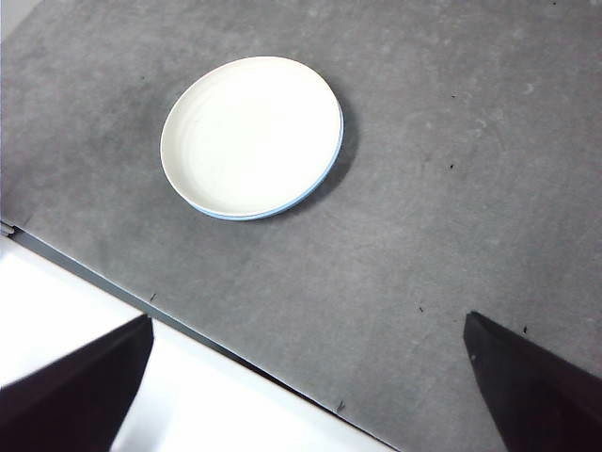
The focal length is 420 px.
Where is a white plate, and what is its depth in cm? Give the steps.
Pixel: (251, 137)
Edge pixels: (175, 189), (328, 87)
Apparent span = sqrt((328 - 175)**2 + (189 - 87)**2) = 184 px
Real span ~ 20.0 cm
Distance = focal length * real span / apparent span = 420 * 20.0 / 184 = 45.7 cm
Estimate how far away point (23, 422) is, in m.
0.074
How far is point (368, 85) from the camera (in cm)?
48.9
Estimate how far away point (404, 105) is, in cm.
46.3
